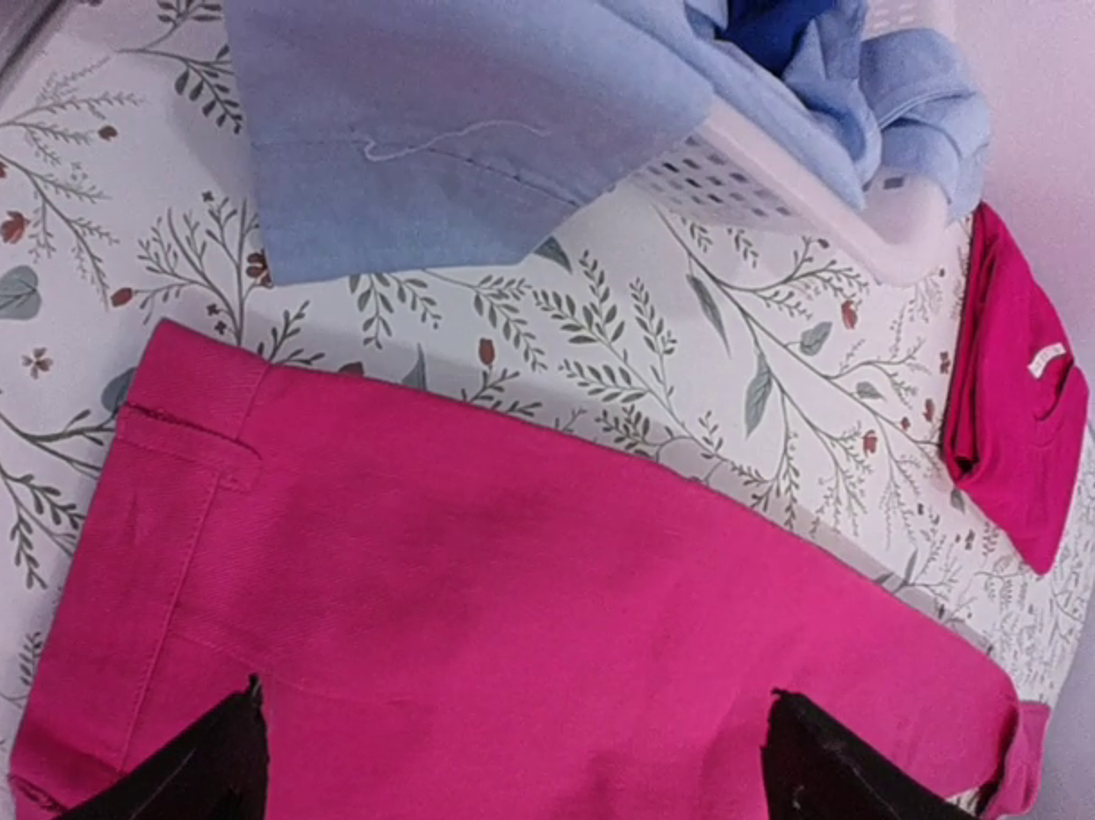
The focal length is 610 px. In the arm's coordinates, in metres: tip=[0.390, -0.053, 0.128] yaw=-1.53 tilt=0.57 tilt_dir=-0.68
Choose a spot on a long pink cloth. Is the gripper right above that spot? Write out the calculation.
Long pink cloth: pixel (516, 637)
Going straight down, the gripper lands at: (386, 571)
Error right in the picture: about 0.047 m
Error up in the picture: about -0.030 m
Picture right, in the arm's axes = (cos(yaw), sin(yaw)) = (cos(-1.53), sin(-1.53)) = (0.041, -0.999)
Picture up, in the arm's axes = (-sin(yaw), cos(yaw)) = (0.999, 0.041)
Move = error right * picture right + error up * picture up = 0.047 * (0.041, -0.999) + (-0.030) * (0.999, 0.041) = (-0.028, -0.048) m
New position = tip + move = (0.390, -0.053) + (-0.028, -0.048) = (0.362, -0.101) m
Length of the move = sqrt((-0.028)^2 + (-0.048)^2) = 0.056 m
Lined up (within 0.02 m)? 0.056 >= 0.02, so no
